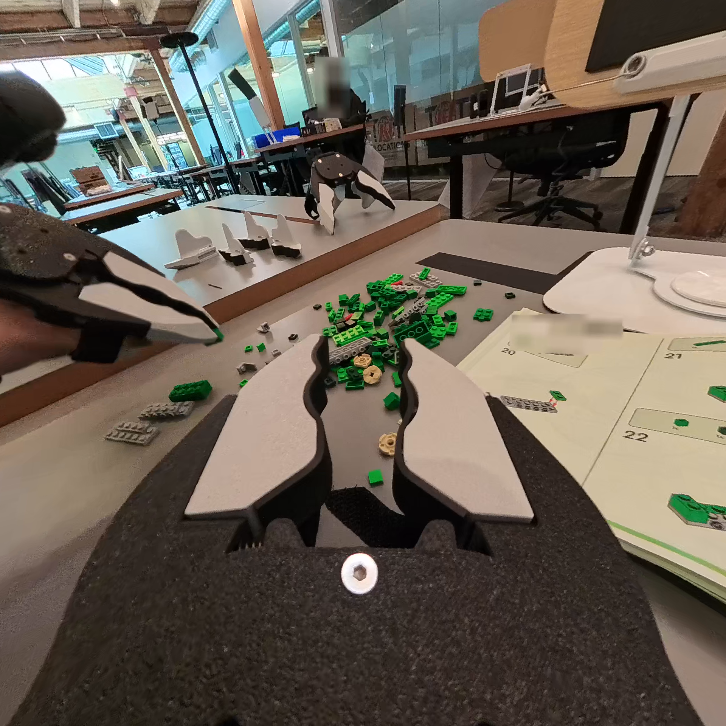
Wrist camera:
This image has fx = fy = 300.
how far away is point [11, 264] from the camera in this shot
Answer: 0.171 m
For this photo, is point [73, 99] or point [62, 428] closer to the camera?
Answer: Point [62, 428]
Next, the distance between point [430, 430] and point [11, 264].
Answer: 0.244 m
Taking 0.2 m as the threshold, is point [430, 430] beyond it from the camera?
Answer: Nope
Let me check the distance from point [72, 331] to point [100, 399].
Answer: 0.147 m
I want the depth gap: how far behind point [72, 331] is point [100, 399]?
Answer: 0.111 m
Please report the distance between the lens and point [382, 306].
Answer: 0.333 m
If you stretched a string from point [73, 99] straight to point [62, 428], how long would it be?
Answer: 7.668 m
